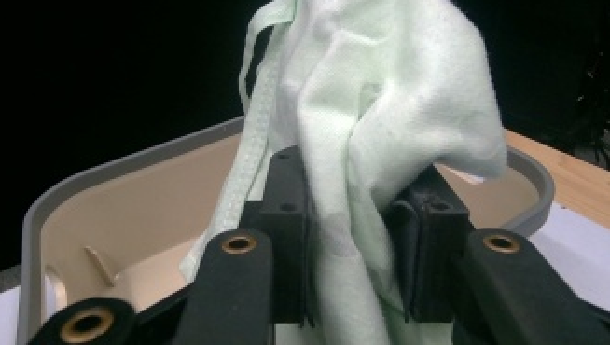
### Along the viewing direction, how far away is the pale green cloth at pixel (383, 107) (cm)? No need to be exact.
That's 8 centimetres.

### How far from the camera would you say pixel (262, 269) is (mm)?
I'd say 63 millimetres.

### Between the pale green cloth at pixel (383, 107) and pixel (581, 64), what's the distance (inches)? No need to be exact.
About 59 inches apart.

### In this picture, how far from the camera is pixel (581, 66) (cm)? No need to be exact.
126 centimetres.

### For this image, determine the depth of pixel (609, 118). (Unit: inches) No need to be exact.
Depth: 61 inches.

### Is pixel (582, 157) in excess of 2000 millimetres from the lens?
Nope.

